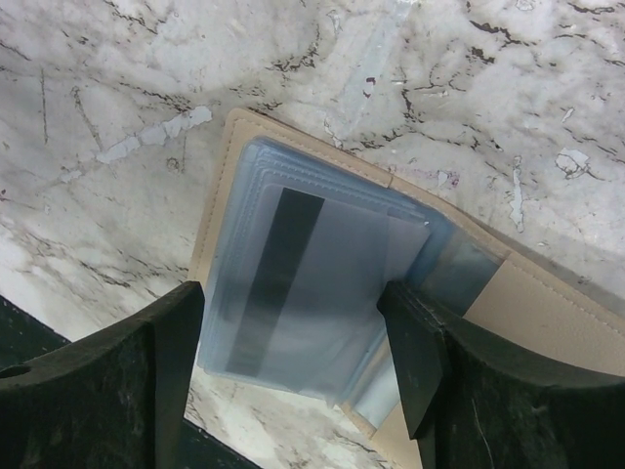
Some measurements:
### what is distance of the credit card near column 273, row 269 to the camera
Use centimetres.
Approx. 14.5 centimetres.

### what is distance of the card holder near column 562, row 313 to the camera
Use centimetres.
Approx. 11.8 centimetres.

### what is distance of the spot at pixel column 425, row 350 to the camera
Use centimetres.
Approx. 10.0 centimetres.

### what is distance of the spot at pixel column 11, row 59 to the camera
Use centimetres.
Approx. 17.3 centimetres.

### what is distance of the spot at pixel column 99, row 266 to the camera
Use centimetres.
Approx. 20.9 centimetres.

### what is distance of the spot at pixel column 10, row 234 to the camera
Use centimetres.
Approx. 22.5 centimetres.

